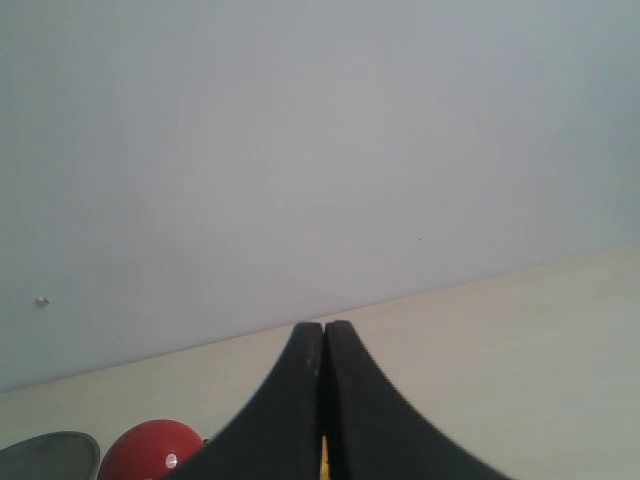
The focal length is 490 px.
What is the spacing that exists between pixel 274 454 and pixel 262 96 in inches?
23.04

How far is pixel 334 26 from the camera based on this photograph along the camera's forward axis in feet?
1.943

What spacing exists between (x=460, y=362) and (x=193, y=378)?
337mm

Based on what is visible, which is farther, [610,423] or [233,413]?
[233,413]

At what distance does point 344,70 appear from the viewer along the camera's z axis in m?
0.609

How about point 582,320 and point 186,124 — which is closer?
point 582,320

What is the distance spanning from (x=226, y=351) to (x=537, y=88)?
53.6cm

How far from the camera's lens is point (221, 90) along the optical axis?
24.15 inches

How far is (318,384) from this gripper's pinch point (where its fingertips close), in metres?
0.029

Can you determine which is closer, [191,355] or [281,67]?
[281,67]

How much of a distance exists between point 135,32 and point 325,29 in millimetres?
226

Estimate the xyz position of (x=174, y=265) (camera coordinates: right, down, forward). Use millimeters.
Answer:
(-200, 61, 688)

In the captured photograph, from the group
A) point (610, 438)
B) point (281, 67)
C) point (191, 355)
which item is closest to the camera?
point (610, 438)

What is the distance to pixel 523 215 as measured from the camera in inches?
26.53

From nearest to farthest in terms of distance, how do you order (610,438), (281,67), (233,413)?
(610,438) < (233,413) < (281,67)

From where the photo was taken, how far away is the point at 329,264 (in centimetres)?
69.2

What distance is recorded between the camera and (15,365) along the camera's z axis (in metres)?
0.735

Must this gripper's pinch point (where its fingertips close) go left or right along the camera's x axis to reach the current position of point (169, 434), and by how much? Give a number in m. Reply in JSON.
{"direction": "left", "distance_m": 0.130}

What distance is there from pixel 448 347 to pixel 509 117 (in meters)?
0.300

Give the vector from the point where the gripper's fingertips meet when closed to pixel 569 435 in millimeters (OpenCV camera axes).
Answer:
(201, 139, 282)

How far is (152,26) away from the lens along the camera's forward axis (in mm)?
589

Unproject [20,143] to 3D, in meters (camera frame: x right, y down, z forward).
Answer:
(-0.377, -0.099, 0.631)

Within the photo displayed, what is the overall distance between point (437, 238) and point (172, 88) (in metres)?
0.399

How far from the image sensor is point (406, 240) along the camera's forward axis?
26.89 inches

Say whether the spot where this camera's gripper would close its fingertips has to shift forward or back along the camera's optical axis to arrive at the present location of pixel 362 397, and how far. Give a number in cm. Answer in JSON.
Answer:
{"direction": "back", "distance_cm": 3.8}

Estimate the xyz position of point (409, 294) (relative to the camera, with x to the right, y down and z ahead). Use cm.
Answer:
(13.1, 10.5, 70.9)

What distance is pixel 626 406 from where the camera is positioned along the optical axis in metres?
0.416
